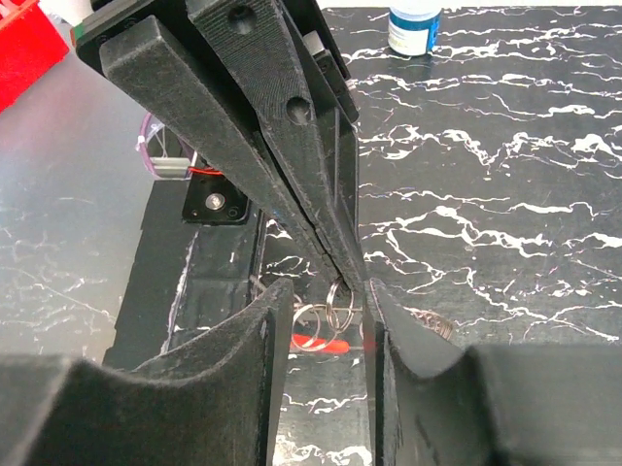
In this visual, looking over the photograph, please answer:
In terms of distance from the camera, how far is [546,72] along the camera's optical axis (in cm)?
50.6

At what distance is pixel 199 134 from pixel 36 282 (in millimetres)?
387

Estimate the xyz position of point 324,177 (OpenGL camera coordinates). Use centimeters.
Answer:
(0.5, 2.0, -15.1)

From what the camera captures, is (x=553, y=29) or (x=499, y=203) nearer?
(x=499, y=203)

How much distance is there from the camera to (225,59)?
0.127 meters

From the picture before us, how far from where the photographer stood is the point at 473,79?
1.684 ft

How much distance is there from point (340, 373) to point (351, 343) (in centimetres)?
2.8

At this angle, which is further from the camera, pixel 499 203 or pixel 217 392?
pixel 499 203

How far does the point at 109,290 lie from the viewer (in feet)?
1.391

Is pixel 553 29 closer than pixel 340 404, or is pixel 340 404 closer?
pixel 340 404

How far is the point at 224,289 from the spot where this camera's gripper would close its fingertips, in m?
0.280

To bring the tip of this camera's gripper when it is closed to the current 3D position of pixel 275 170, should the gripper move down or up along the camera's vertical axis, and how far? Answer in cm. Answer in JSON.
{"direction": "up", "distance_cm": 4.1}

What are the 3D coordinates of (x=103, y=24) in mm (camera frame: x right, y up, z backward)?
(-59, 60, -125)

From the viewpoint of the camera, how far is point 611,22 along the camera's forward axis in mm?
539

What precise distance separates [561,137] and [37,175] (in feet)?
1.981

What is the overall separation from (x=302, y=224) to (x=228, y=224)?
299 mm

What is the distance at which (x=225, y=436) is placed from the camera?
0.073 metres

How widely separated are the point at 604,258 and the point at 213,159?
0.394 metres

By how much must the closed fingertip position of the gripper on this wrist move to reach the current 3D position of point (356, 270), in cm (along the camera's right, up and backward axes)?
(1.3, 0.4, -1.7)

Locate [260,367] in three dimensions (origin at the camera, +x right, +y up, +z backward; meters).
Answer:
(-0.012, -0.032, -0.102)

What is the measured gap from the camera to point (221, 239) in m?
0.441

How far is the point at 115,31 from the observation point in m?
0.127

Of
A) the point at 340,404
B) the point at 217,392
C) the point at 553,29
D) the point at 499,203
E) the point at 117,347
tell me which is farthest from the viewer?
the point at 553,29

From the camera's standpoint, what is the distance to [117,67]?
4.86 inches

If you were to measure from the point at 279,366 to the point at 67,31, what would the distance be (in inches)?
28.05

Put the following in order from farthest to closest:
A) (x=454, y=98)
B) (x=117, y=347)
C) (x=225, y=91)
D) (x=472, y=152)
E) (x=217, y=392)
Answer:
(x=454, y=98), (x=472, y=152), (x=117, y=347), (x=225, y=91), (x=217, y=392)

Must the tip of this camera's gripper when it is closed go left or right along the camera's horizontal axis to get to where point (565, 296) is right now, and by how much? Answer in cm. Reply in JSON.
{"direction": "right", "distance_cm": 22.8}
